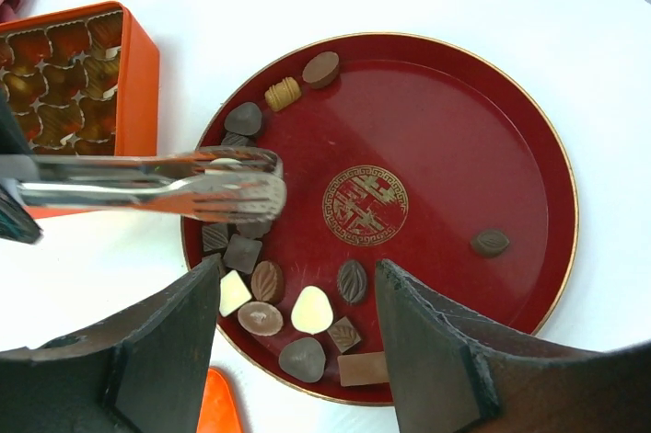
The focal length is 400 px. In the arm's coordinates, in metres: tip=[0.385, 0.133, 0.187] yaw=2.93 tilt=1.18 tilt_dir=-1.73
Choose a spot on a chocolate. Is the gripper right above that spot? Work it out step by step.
Chocolate: pixel (303, 358)
Spot straight below the gripper: (327, 301)
Offset right in the image ≈ -0.019 m
Offset up in the image ≈ -0.041 m
Image right, in the arm's axes = (cos(yaw), sin(yaw)) = (cos(2.93), sin(2.93)) = (-0.978, 0.210)
Image up, in the arm's axes = (-sin(yaw), cos(yaw)) = (-0.210, -0.978)
Move = offset right × image right + offset up × image up = -0.019 × (-0.978, 0.210) + (-0.041) × (-0.210, -0.978) = (0.027, 0.036) m
New position = tip + move = (0.385, 0.133) + (0.027, 0.036) = (0.412, 0.169) m
Distance to move = √(0.027² + 0.036²) = 0.045 m
Lined up (within 0.02 m)? 0.045 ≥ 0.02, so no
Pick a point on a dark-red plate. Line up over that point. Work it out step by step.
Dark-red plate: pixel (420, 149)
Spot straight below the gripper: (327, 301)
Offset right in the image ≈ 0.079 m
Offset up in the image ≈ 0.125 m
Image right, in the arm's axes = (cos(yaw), sin(yaw)) = (cos(2.93), sin(2.93)) = (-0.978, 0.210)
Image up, in the arm's axes = (-sin(yaw), cos(yaw)) = (-0.210, -0.978)
Move = offset right × image right + offset up × image up = 0.079 × (-0.978, 0.210) + 0.125 × (-0.210, -0.978) = (-0.104, -0.106) m
New position = tip + move = (0.385, 0.133) + (-0.104, -0.106) = (0.281, 0.027) m
Distance to move = √((-0.104)² + (-0.106)²) = 0.148 m
Lined up already (within 0.02 m)? 0.148 ≥ 0.02, so no
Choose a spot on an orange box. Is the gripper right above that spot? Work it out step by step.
Orange box: pixel (122, 119)
Spot straight below the gripper: (327, 301)
Offset right in the image ≈ -0.166 m
Offset up in the image ≈ 0.148 m
Image right, in the arm's axes = (cos(yaw), sin(yaw)) = (cos(2.93), sin(2.93)) = (-0.978, 0.210)
Image up, in the arm's axes = (-sin(yaw), cos(yaw)) = (-0.210, -0.978)
Move = offset right × image right + offset up × image up = -0.166 × (-0.978, 0.210) + 0.148 × (-0.210, -0.978) = (0.131, -0.180) m
New position = tip + move = (0.385, 0.133) + (0.131, -0.180) = (0.516, -0.047) m
Distance to move = √(0.131² + (-0.180)²) = 0.223 m
Lined up (within 0.02 m)? 0.223 ≥ 0.02, so no
